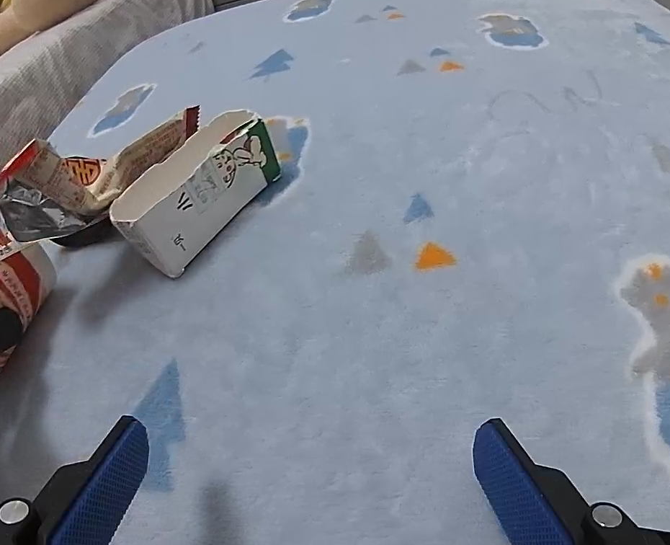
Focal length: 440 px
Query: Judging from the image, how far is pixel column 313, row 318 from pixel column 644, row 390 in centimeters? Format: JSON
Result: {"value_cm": 12.3}
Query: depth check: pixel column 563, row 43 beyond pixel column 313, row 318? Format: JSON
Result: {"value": true}
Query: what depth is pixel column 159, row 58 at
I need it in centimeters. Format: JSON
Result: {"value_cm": 43.2}
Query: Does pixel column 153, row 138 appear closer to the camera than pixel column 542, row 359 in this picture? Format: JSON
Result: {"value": false}
